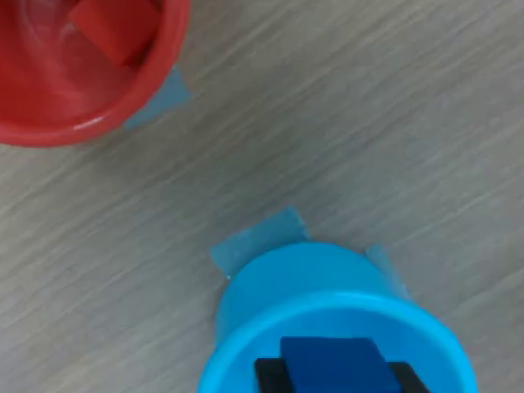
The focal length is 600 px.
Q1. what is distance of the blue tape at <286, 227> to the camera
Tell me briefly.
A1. Close to 273 mm.

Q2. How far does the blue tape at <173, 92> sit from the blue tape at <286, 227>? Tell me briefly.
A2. 78 mm

